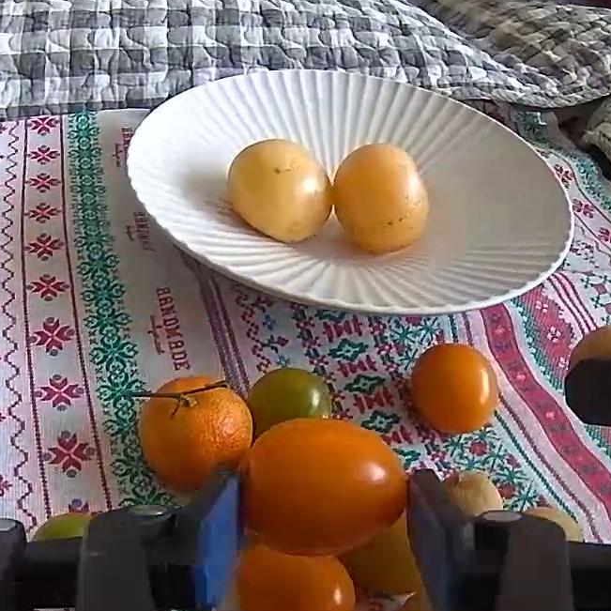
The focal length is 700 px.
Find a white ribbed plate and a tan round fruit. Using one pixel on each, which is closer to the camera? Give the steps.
White ribbed plate: at (498, 210), depth ≈ 34.0 cm
Tan round fruit: at (280, 193), depth ≈ 29.9 cm
Comparison: 29.9 < 34.0
Closer: tan round fruit
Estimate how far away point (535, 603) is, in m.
0.076
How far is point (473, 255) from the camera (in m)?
0.314
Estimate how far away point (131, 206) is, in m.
0.340
